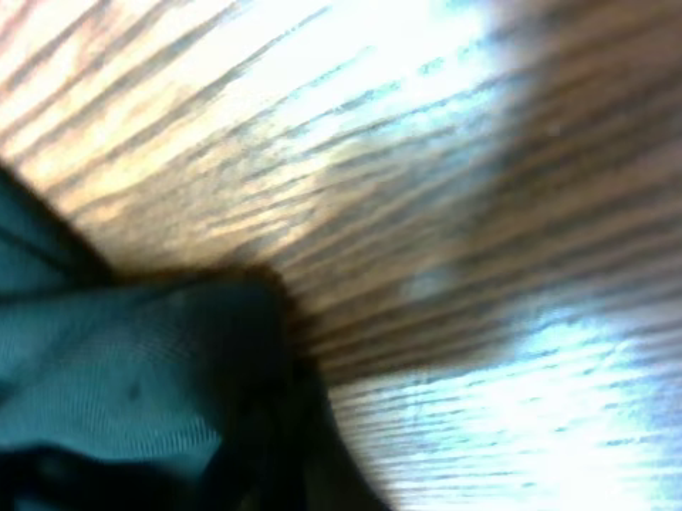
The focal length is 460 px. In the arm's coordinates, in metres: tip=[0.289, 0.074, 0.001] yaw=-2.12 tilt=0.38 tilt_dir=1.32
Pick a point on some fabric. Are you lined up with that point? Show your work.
Fabric: at (51, 389)
Spot straight below the gripper: (298, 387)
Error right in the picture ≈ -0.060 m
Error up in the picture ≈ -0.010 m
Picture right, in the arm's axes = (cos(yaw), sin(yaw)) = (cos(-2.12), sin(-2.12)) = (-0.522, -0.853)
Picture up, in the arm's axes = (-sin(yaw), cos(yaw)) = (0.853, -0.522)
Move = error right × picture right + error up × picture up = -0.060 × (-0.522, -0.853) + (-0.010) × (0.853, -0.522) = (0.023, 0.056) m
Target = tip + move = (0.289, 0.074) + (0.023, 0.056) = (0.312, 0.130) m
Length of the move = √(0.023² + 0.056²) = 0.061 m
Lined up (within 0.02 m)? 0.061 ≥ 0.02, so no
